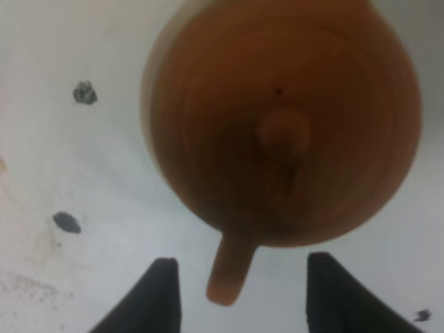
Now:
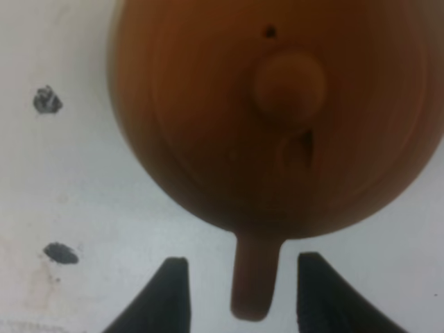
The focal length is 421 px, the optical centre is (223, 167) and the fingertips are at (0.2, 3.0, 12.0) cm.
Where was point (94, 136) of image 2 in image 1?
[119, 130]
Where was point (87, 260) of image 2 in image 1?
[88, 232]
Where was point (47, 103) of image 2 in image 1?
[85, 95]
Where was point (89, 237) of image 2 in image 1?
[94, 213]
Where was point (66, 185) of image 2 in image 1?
[84, 165]
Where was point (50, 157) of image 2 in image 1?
[77, 140]
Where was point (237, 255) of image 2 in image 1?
[221, 249]
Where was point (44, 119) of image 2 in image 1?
[80, 107]
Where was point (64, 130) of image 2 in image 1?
[94, 120]
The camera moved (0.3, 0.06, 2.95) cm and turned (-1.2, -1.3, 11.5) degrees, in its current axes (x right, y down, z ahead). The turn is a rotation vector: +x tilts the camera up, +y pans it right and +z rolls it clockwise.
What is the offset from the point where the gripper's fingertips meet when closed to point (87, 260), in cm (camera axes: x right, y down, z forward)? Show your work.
In image 1: (88, 232)
Lens distortion: small
Corrected for the turn = (88, 232) rotated by (1.2, 1.3, -11.5) degrees = (113, 247)
Disparity in x = 113 - 87 = 26 px
Pixels from centre = 113 - 223 = -110 px
Depth = (focal length * move right - pixels from centre * move ahead) / disparity = (421 * 0.3 - (-110) * 2.95) / 26 = (126.3 - (-324.5)) / 26 = 450.8 / 26 = 17.3 cm
Right of the camera = (x - centre x) * depth / focal length = (87 - 223) * 17.3 / 421 = -5.6 cm
Down from the camera = (y - centre y) * depth / focal length = (260 - 167) * 17.3 / 421 = 3.8 cm
Offset = (right, down, depth) - fingertips = (-5.6, 3.8, 17.3) - (0.2, 3.0, 12.0) = (-5.8, 0.8, 5.3) cm
Between the fingers? no
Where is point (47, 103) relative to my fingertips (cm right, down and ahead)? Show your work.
In image 1: (85, 95)
Lens distortion: small
Corrected for the turn = (85, 95) rotated by (1.2, 1.3, -11.5) degrees = (83, 114)
Disparity in x = 83 - 47 = 36 px
Pixels from centre = 83 - 223 = -140 px
Depth = (focal length * move right - pixels from centre * move ahead) / disparity = (421 * 0.3 - (-140) * 2.95) / 36 = (126.3 - (-413)) / 36 = 539.3 / 36 = 15.0 cm
Right of the camera = (x - centre x) * depth / focal length = (47 - 223) * 15.0 / 421 = -6.3 cm
Down from the camera = (y - centre y) * depth / focal length = (103 - 167) * 15.0 / 421 = -2.3 cm
Offset = (right, down, depth) - fingertips = (-6.3, -2.3, 15.0) - (0.2, 3.0, 12.0) = (-6.5, -5.3, 3.0) cm
Between the fingers? no
